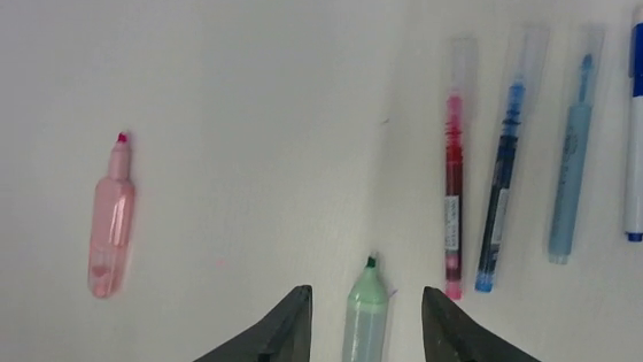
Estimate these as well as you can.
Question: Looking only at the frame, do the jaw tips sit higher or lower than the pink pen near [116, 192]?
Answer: Lower.

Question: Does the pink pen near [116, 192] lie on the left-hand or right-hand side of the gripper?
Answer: Left.

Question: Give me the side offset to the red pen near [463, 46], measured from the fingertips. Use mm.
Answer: 51 mm right.

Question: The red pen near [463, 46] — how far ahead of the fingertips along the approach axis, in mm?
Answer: 150 mm.

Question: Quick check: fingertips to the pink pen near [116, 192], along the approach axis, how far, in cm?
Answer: 13.7 cm.

